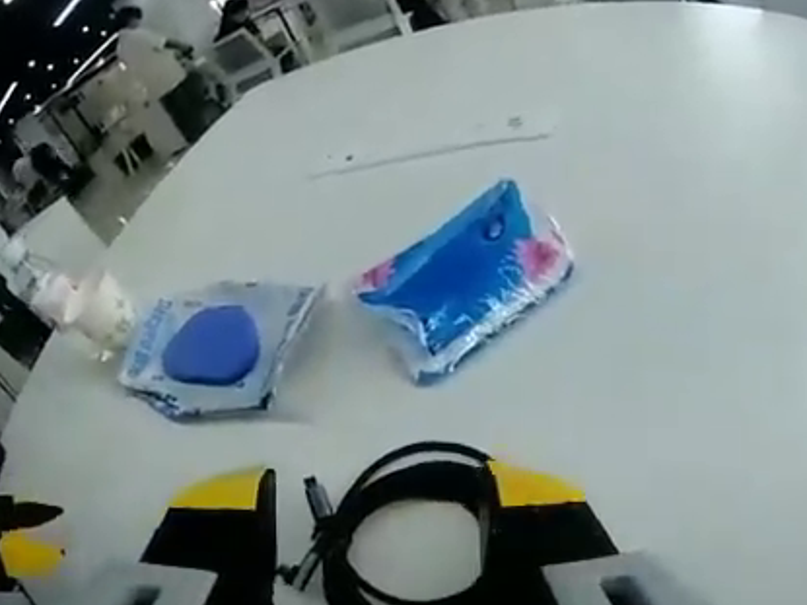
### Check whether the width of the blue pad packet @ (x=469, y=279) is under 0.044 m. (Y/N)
N

